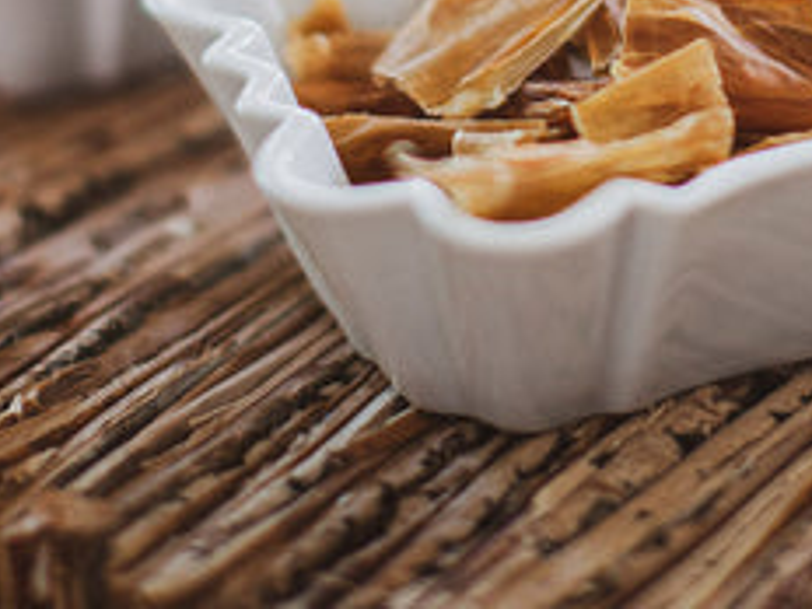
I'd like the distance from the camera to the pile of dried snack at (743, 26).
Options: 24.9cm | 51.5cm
51.5cm

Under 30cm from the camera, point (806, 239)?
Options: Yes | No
No

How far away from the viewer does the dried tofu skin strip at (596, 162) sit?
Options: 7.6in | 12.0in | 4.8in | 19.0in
19.0in

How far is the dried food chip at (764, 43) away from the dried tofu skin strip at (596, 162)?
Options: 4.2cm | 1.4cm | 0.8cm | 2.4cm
4.2cm

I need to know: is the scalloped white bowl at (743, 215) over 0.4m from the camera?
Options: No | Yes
Yes

